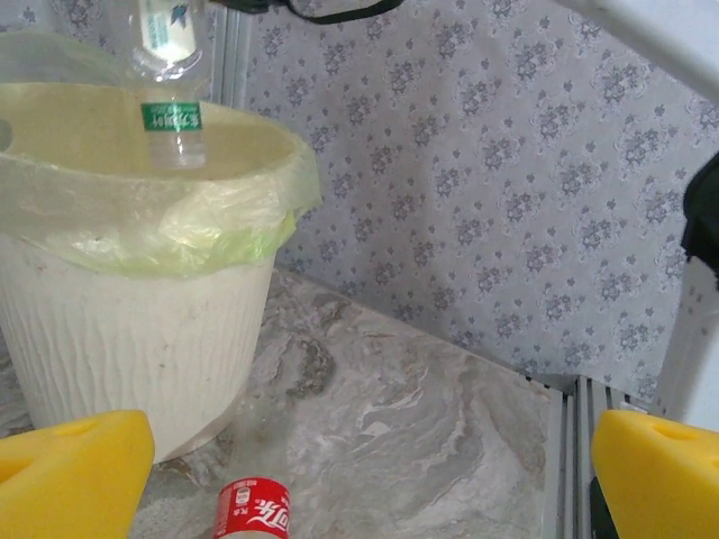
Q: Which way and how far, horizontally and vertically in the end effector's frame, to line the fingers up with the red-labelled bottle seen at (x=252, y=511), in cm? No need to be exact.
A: Left: 9 cm, down: 25 cm
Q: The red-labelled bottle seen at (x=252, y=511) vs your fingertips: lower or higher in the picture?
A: Lower
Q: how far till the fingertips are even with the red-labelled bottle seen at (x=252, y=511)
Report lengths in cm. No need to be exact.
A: Around 16 cm
